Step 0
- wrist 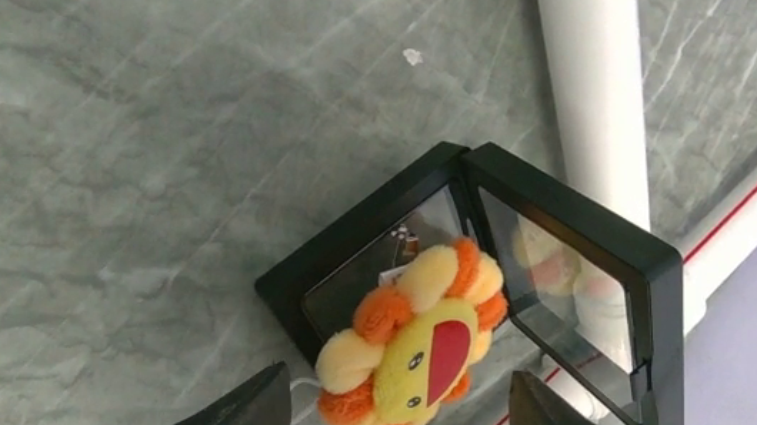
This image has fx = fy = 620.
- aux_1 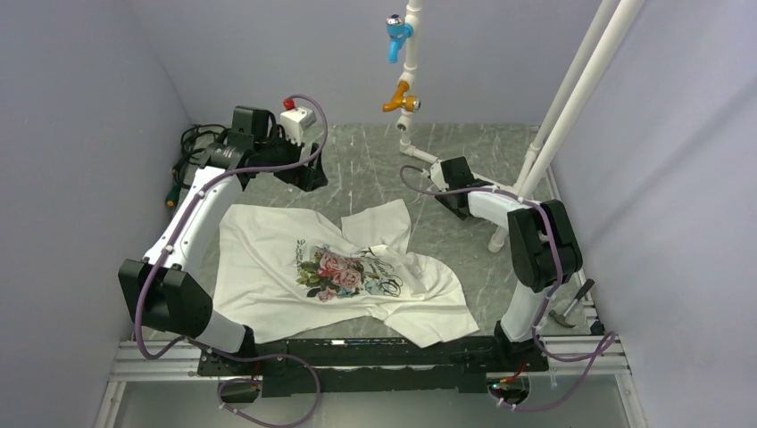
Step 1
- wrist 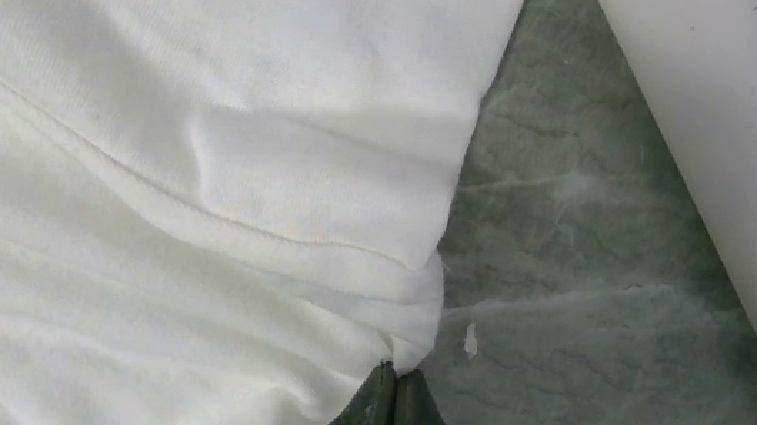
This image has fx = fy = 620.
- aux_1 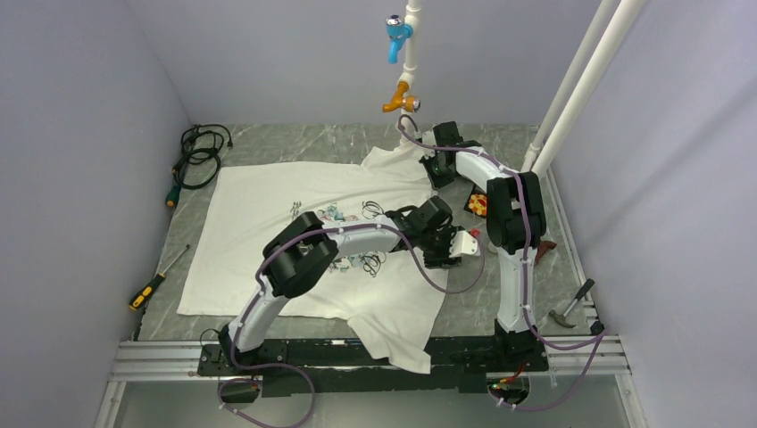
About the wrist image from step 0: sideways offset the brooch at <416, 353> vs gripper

0.5 cm to the right

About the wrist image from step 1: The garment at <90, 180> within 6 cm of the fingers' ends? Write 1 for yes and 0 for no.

0

